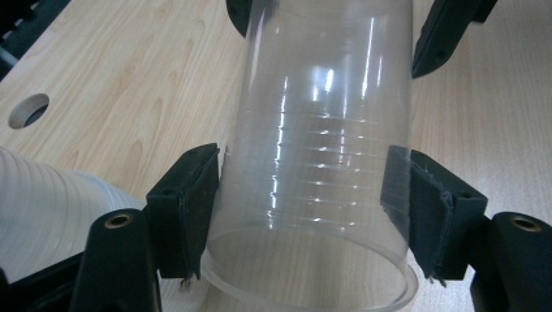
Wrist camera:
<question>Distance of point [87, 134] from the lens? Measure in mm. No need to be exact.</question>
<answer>Approximately 276 mm.</answer>
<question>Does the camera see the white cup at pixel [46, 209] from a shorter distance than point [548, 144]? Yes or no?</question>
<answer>Yes.</answer>
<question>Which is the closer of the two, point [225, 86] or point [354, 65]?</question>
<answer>Going with point [354, 65].</answer>
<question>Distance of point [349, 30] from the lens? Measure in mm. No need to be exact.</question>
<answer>Estimated at 75 mm.</answer>
